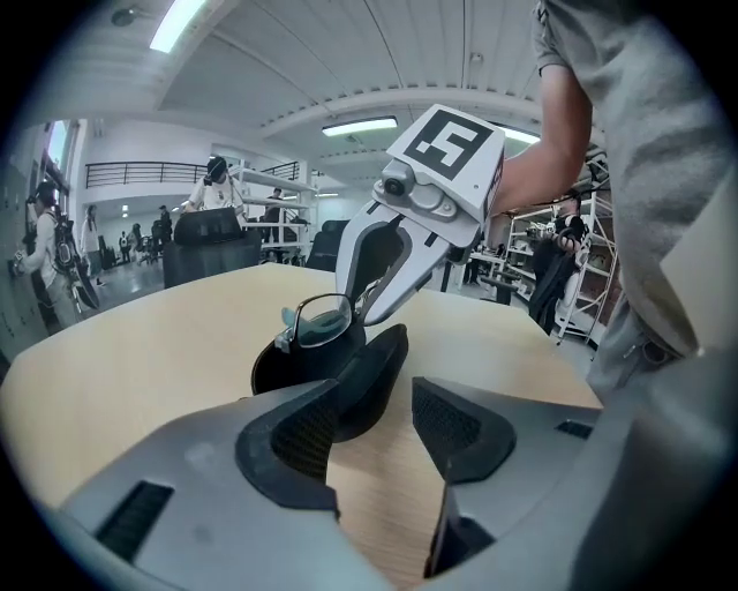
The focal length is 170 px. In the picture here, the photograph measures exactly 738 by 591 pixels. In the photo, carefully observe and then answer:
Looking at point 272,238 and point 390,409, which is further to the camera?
point 272,238

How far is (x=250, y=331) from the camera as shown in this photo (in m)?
0.258

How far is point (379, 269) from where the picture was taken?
0.203m

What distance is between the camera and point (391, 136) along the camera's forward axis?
267.5 cm

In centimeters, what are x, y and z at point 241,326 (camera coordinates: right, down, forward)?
(-23.8, 5.7, 26.8)

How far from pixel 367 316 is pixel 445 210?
4.28 inches

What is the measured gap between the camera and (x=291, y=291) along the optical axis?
437 mm

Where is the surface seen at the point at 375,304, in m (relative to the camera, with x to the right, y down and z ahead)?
(0.001, 0.008, 0.150)

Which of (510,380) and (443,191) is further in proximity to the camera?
(510,380)

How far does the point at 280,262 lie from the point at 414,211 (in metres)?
1.605

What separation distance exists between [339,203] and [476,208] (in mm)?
5758

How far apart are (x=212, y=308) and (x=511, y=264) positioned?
17.720 ft

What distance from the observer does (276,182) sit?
9.255ft

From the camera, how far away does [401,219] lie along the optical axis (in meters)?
0.152

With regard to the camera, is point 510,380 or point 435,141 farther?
point 510,380

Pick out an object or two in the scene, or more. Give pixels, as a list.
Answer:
- open glasses case (352, 374)

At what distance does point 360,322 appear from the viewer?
15.5 cm

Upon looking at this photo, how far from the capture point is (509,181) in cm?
16.6
